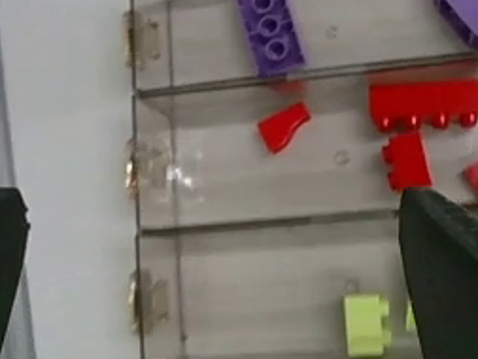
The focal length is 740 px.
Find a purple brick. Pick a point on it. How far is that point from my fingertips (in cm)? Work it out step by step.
Where the fingertips would meet: pixel (206, 202), depth ~ 14.9 cm
Purple brick: pixel (261, 2), depth ~ 47.3 cm
Forward = object depth - fingertip depth = 47.3 - 14.9 = 32.4 cm
Right of the fingertips ~ 2.2 cm
Down from the fingertips ~ -9.2 cm
Distance = sqrt(forward**2 + right**2 + down**2) = sqrt(32.4**2 + 2.2**2 + (-9.2)**2) = 33.8 cm
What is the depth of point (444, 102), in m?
0.417
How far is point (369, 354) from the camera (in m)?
0.407
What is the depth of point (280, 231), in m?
0.461
